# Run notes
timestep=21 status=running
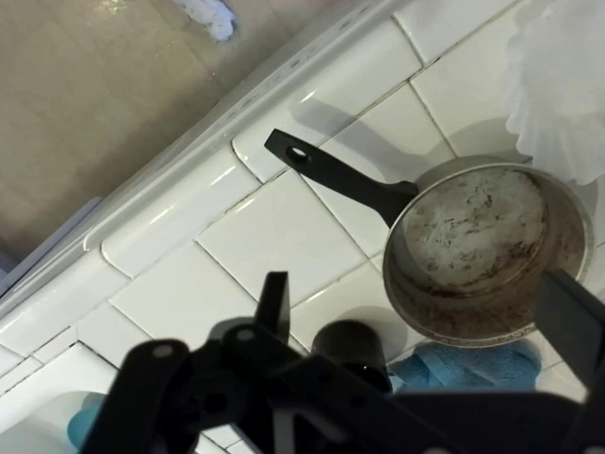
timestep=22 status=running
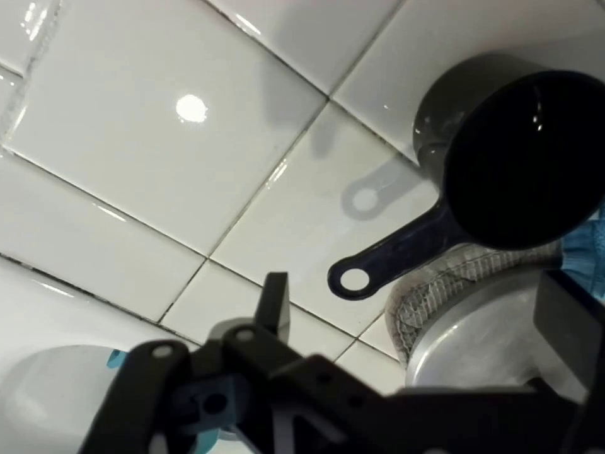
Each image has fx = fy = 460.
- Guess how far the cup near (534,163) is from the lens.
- 8 inches
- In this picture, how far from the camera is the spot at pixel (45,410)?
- 22 inches
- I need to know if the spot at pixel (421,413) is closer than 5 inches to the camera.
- yes
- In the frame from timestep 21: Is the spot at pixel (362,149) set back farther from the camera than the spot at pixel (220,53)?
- no
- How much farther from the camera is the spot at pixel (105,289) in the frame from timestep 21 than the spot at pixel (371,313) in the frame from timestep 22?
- 6 inches
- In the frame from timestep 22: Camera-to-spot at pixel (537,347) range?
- 11 inches
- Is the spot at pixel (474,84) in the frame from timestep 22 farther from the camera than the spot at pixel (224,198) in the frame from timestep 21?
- no
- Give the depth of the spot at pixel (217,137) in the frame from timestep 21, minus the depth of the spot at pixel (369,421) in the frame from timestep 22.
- 13 inches
